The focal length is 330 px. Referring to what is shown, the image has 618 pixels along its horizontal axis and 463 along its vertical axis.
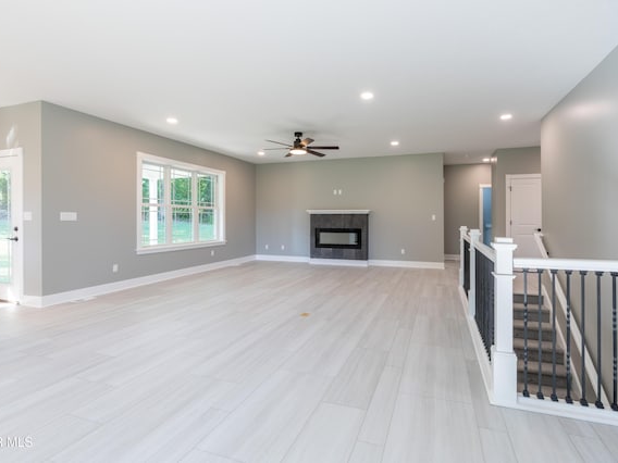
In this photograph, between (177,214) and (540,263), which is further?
(177,214)

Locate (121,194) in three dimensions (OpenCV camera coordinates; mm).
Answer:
(-3184, -638, 5671)

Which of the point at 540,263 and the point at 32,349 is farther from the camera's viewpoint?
the point at 32,349

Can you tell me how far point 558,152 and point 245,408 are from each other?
498 centimetres

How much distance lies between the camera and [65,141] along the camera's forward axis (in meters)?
4.83

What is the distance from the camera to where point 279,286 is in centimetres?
585

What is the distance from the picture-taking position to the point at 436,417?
199 cm

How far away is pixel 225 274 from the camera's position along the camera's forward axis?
7.10 meters

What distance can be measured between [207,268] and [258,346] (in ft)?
16.1

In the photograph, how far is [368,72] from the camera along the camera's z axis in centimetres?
358

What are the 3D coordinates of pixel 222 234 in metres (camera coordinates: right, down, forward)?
(-2.15, 0.07, 8.29)

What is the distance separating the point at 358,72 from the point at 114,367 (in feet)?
11.9

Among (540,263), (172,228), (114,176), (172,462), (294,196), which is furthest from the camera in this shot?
(294,196)

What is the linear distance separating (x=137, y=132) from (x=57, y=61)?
8.50ft

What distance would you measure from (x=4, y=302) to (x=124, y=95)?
3456 millimetres

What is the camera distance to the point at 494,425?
1908mm

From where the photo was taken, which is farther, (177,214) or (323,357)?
(177,214)

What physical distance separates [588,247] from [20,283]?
7.18 m

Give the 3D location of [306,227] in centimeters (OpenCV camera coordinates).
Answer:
(-7, -11, 914)

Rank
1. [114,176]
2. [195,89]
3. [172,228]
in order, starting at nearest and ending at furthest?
[195,89] < [114,176] < [172,228]

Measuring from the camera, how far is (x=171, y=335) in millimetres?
3413

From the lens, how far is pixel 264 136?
6355 mm

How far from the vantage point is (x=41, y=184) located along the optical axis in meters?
4.54
